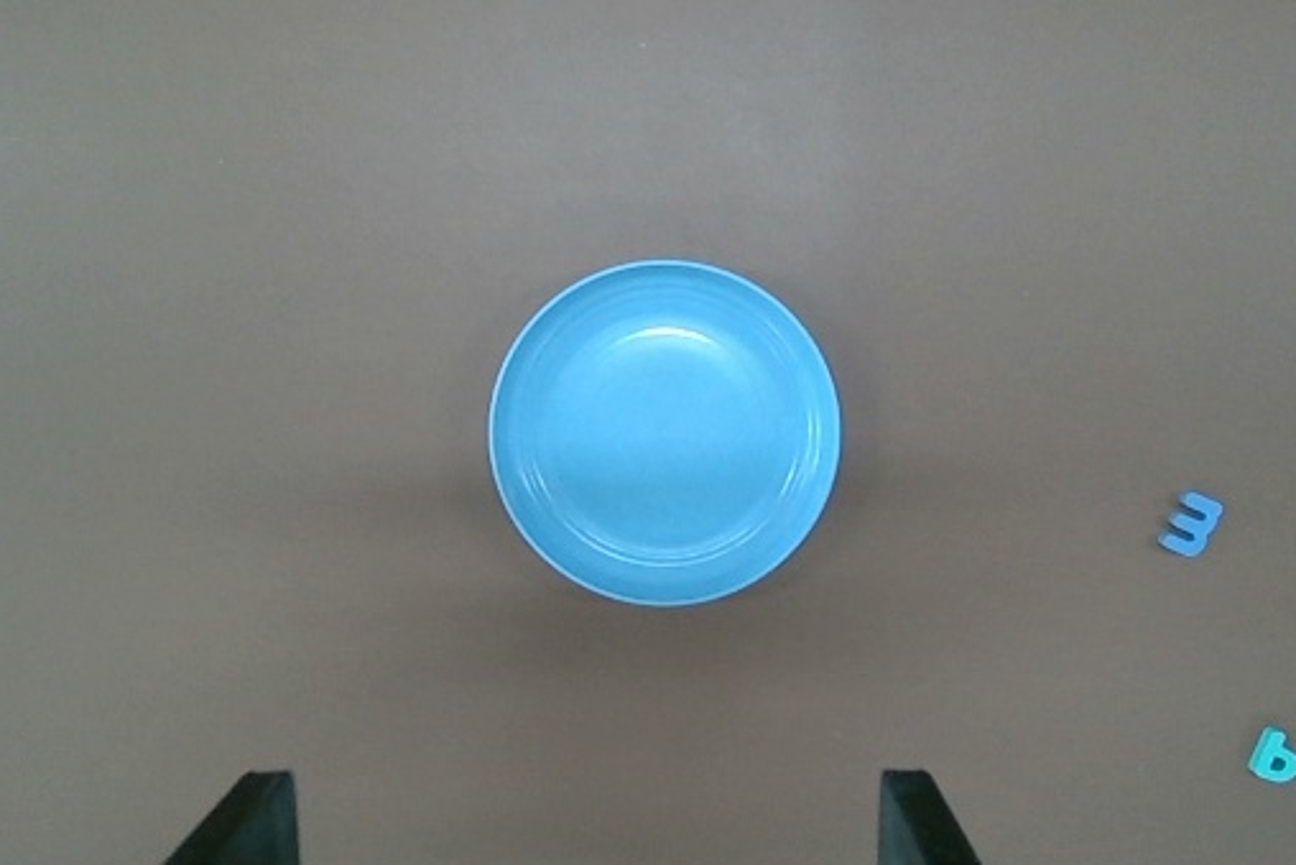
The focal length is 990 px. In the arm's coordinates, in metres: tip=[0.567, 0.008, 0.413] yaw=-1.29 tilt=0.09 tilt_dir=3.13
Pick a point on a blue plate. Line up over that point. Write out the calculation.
Blue plate: at (664, 401)
Where the gripper would land: (653, 402)
Error right in the picture ≈ 0.006 m
Error up in the picture ≈ 0.000 m
Picture right, in the arm's axes = (cos(yaw), sin(yaw)) = (cos(-1.29), sin(-1.29)) = (0.277, -0.961)
Picture up, in the arm's axes = (-sin(yaw), cos(yaw)) = (0.961, 0.277)
Move = error right × picture right + error up × picture up = 0.006 × (0.277, -0.961) + 0.000 × (0.961, 0.277) = (0.002, -0.006) m
Goal = tip + move = (0.567, 0.008) + (0.002, -0.006) = (0.569, 0.002) m
Length of the move = √(0.002² + (-0.006)²) = 0.006 m
Lined up before the move (within 0.02 m)? 0.006 < 0.02, so yes
